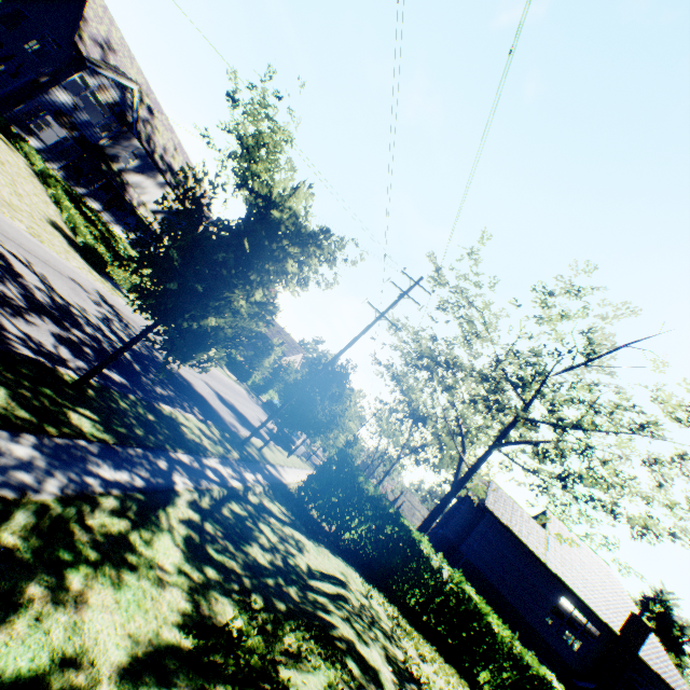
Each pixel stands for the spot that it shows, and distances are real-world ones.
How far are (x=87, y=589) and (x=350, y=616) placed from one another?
706 cm

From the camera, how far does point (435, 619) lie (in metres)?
14.4

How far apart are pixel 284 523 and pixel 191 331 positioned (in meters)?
8.03

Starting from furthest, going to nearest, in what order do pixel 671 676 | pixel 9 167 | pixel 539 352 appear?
pixel 671 676 > pixel 9 167 > pixel 539 352

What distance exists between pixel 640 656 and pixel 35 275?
35877 mm

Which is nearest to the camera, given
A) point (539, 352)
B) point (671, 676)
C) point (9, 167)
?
point (539, 352)

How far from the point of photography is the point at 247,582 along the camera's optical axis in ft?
22.2

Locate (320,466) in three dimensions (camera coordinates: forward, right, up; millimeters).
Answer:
(17625, -1239, -6196)

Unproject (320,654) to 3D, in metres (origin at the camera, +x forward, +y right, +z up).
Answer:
(6.05, -0.43, -5.44)

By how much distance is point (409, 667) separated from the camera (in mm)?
8961

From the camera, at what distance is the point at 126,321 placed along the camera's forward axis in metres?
15.6

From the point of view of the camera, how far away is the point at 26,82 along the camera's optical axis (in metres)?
22.7

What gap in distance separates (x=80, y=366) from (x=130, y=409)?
153 centimetres

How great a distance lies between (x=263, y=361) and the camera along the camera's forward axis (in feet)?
117

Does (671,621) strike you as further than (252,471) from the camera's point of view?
Yes

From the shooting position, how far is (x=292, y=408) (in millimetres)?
17766

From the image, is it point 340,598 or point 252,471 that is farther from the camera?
point 252,471

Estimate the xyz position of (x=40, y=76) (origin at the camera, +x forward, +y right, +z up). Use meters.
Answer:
(22.95, -20.26, 17.90)

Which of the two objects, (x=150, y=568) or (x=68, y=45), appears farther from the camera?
(x=68, y=45)

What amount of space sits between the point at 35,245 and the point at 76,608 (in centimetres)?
1408

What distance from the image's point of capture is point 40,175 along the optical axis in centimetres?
2158

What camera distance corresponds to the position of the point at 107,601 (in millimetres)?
3992

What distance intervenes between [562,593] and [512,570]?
319 centimetres
